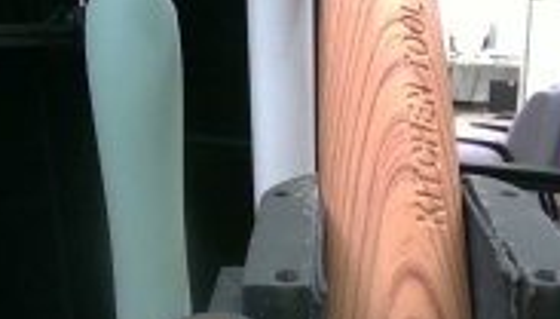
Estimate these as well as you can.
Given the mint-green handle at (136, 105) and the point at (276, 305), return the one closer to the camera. The point at (276, 305).
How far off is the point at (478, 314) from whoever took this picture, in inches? 3.4 in.
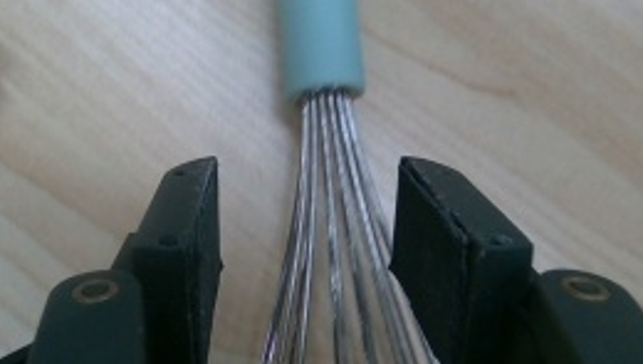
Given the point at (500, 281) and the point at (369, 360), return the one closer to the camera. The point at (500, 281).
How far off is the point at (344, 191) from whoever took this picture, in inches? 5.7 in.
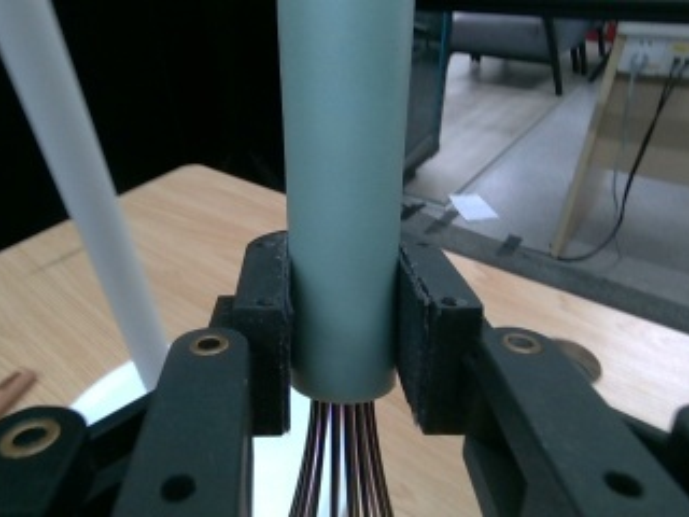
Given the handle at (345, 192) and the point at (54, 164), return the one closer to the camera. The handle at (345, 192).
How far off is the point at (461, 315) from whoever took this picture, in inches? 3.0 in.
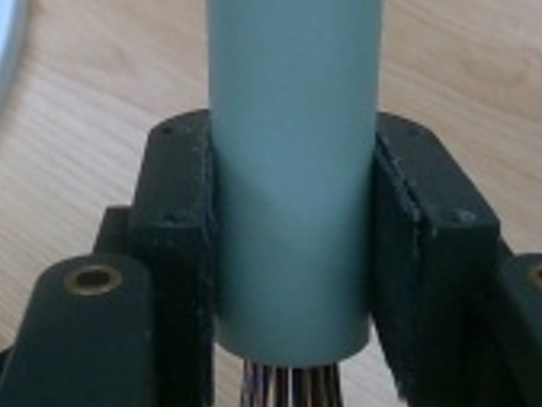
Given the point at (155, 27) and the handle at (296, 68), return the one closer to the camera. The handle at (296, 68).
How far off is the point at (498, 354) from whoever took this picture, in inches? 3.0 in.
